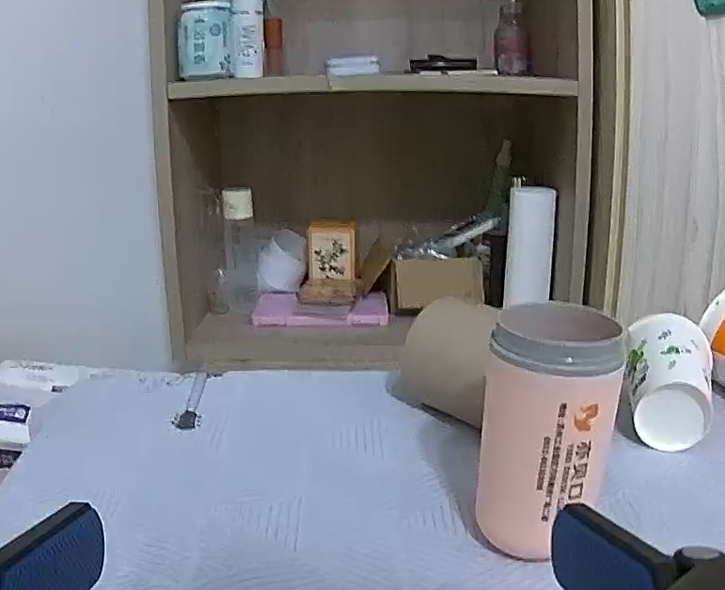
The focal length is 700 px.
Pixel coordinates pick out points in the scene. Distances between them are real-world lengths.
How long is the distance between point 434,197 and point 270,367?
0.398 m

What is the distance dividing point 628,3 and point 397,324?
482 millimetres

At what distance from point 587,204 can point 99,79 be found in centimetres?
79.1

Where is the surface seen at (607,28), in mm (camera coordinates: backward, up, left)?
(-694, 291, -268)

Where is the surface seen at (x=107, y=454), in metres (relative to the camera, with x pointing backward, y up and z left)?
(-0.402, -0.097, 0.156)

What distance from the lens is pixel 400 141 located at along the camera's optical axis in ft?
3.371

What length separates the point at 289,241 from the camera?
1.004 meters

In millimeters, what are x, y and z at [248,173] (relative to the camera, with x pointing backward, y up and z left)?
(-1034, 183, 169)

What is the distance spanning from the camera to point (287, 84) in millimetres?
745

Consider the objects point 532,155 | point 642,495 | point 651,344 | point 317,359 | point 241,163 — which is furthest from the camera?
point 241,163

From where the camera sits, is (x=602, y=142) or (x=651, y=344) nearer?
(x=651, y=344)

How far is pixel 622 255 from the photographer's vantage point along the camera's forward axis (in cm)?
72.7

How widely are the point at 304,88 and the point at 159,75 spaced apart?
164mm

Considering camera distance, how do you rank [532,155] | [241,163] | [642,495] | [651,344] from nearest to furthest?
[642,495] < [651,344] < [532,155] < [241,163]

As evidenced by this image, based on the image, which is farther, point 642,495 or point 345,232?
point 345,232

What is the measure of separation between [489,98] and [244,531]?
82.3cm

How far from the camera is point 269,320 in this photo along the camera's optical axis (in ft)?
2.936

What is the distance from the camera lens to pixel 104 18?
1.040 m

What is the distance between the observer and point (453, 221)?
1057mm

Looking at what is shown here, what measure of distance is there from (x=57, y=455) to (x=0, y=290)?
913 millimetres

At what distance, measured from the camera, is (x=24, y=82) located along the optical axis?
1066 mm

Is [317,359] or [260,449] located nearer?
[260,449]

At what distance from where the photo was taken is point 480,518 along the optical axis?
0.323m
